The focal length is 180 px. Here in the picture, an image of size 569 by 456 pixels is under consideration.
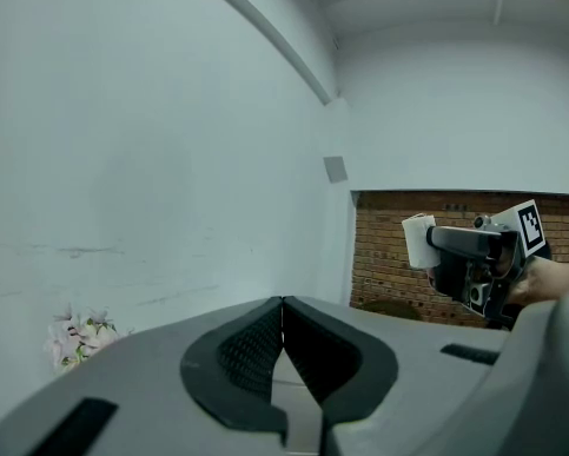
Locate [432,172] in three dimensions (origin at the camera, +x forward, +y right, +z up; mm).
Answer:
(1017, 1055, 368)

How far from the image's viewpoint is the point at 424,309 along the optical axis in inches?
45.60

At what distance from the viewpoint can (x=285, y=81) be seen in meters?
0.820

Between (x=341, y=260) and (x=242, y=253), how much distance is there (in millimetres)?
905

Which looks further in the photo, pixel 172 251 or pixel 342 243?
pixel 342 243

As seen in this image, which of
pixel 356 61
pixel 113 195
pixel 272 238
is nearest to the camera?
pixel 113 195

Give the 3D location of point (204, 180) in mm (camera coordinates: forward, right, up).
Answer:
(529, -259, 150)

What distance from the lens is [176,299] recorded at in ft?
1.579

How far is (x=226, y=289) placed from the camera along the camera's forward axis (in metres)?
0.644

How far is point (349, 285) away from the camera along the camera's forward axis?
150.1 cm

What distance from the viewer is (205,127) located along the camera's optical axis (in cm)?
50.0

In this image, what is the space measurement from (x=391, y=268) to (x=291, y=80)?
60.52 inches

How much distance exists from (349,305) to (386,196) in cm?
101.1

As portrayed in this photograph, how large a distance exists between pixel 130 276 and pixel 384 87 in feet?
6.434

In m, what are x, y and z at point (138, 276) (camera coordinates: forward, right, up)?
(0.389, -0.385, -0.137)

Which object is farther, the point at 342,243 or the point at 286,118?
the point at 342,243

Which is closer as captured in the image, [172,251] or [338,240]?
[172,251]

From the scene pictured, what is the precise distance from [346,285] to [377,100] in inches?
62.51

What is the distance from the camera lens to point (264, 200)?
30.52 inches

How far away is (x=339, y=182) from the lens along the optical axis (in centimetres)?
136.0

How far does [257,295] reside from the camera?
0.787 meters

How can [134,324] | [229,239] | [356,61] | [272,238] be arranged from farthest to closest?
[356,61] → [272,238] → [229,239] → [134,324]

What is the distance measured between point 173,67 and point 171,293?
697 millimetres
